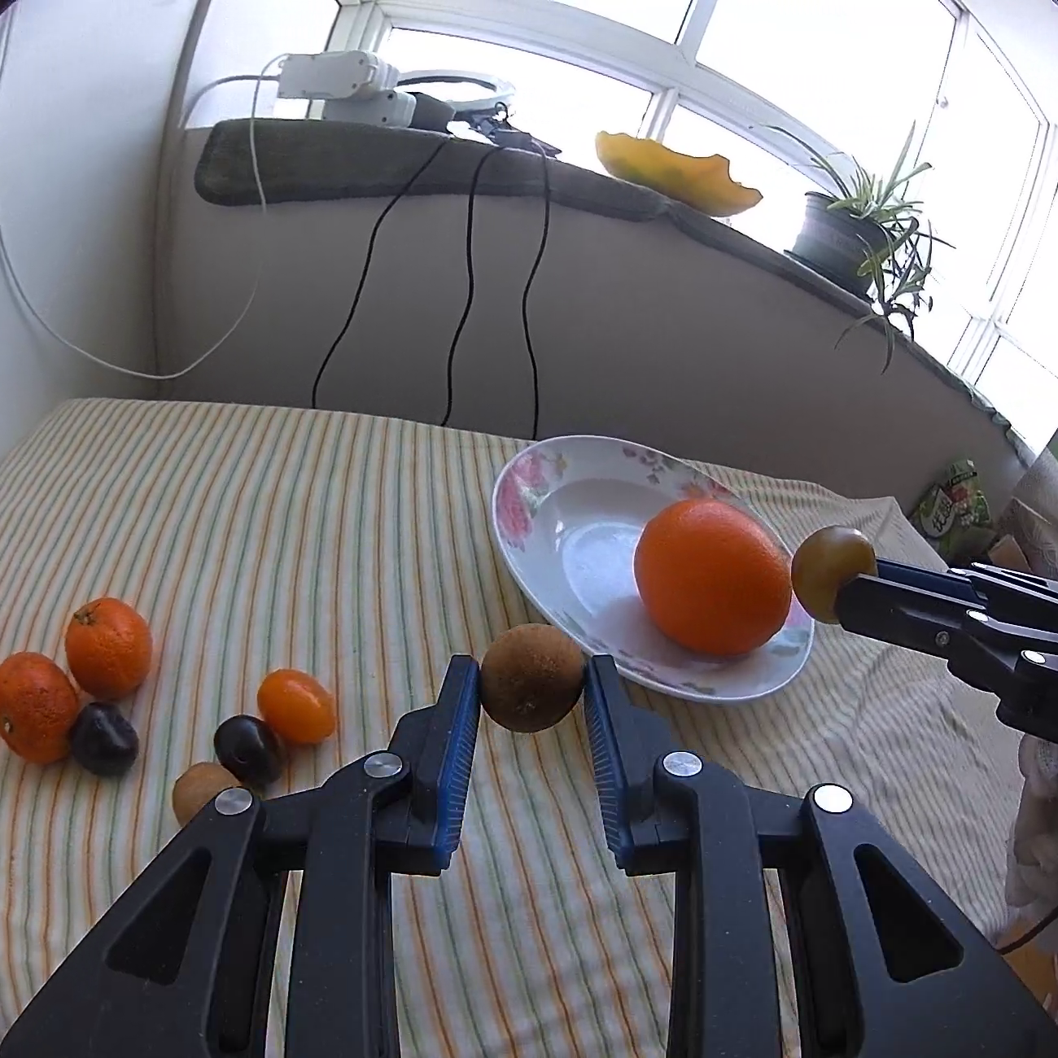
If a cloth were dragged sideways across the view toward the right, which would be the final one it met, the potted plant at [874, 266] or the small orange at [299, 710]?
the potted plant

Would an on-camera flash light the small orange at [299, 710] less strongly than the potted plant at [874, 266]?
no

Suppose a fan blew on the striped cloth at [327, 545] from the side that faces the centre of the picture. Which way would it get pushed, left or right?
left

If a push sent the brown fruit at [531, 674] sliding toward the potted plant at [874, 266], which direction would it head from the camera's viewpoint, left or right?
right

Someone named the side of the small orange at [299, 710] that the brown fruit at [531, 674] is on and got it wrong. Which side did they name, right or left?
left

